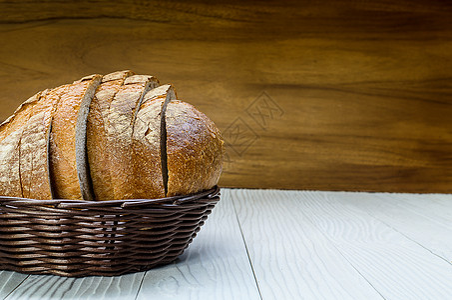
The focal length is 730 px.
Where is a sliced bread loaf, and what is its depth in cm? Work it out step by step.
Position in the image: (72, 141)
Endpoints: (67, 198), (77, 81)
Apparent size = √((77 − 67)² + (198 − 81)²) = 117 px
Real size ≈ 9.8 cm
Distance = focal length × real size / apparent size = 730 × 9.8 / 117 = 61.1 cm
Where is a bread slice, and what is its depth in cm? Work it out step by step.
Position in the image: (102, 134)
Endpoints: (96, 199), (108, 74)
Apparent size = √((108 − 96)² + (199 − 74)²) = 126 px
Real size ≈ 10.7 cm
Distance = focal length × real size / apparent size = 730 × 10.7 / 126 = 62.0 cm
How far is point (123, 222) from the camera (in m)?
0.588
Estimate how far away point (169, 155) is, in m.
0.607
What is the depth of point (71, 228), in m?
0.569
